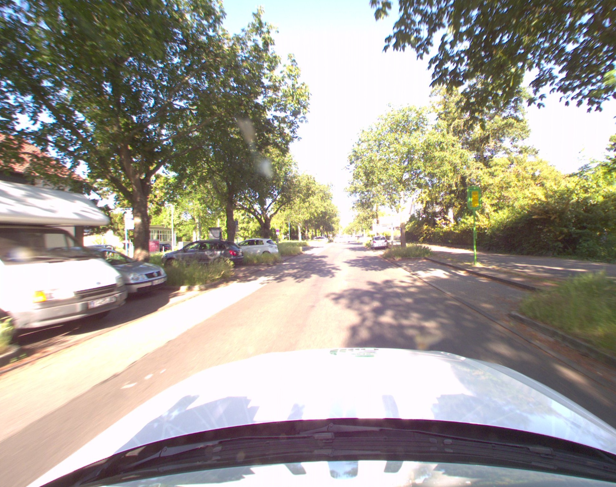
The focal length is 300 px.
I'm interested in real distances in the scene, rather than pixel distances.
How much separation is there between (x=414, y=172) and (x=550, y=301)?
20428 mm

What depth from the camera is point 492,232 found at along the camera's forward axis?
1756cm

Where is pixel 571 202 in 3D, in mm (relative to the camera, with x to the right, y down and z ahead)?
(11392, -1712, 11593)

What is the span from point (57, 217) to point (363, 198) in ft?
108

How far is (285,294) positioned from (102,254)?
13.5ft

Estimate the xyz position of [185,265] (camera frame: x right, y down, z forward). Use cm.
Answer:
(-408, 72, 1116)

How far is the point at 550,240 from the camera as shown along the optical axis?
12775mm

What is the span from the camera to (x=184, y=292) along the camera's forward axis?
32.8ft

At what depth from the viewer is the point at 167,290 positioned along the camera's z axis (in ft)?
34.1

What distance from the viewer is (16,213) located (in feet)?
18.0

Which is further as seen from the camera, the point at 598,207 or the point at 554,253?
the point at 554,253

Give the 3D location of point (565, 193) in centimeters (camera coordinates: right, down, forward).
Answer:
(1253, -241, 1309)

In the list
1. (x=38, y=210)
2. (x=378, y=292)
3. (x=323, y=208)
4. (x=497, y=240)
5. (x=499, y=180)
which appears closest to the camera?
(x=38, y=210)

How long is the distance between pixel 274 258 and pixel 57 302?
14341 millimetres

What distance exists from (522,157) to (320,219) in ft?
161

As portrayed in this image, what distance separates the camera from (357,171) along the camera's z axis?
63.4ft

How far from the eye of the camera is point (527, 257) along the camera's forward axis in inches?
509

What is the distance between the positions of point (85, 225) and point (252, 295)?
382 centimetres

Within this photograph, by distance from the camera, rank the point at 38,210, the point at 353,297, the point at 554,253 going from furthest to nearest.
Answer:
the point at 554,253 > the point at 353,297 > the point at 38,210

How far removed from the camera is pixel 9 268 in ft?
17.7

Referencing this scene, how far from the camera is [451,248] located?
23168mm

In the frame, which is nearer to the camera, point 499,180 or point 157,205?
point 157,205

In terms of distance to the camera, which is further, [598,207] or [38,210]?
[598,207]
